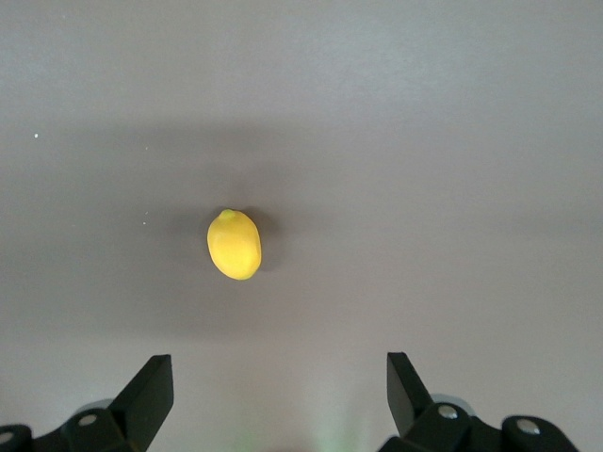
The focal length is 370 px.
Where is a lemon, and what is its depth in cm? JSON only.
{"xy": [233, 235], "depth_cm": 42.6}
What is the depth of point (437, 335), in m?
0.532
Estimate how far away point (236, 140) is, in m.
0.437
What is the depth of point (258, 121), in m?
0.429
